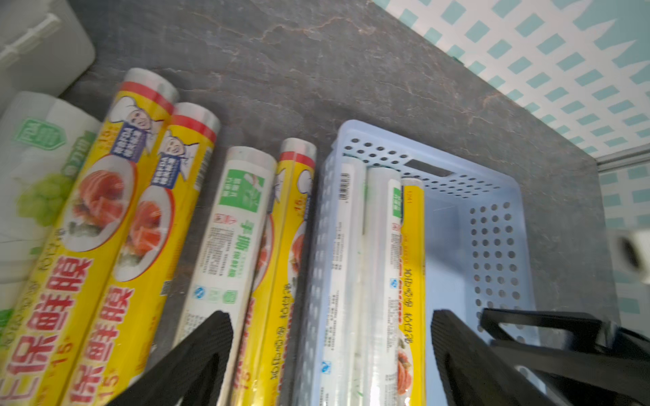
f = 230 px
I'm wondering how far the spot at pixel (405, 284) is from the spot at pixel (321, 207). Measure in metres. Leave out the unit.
0.123
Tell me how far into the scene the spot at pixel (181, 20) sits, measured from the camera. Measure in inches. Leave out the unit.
10.2
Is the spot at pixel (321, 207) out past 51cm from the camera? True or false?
False
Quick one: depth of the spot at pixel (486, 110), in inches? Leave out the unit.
17.4
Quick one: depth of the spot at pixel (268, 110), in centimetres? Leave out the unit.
27.4
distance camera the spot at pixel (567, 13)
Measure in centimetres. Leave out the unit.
36.6
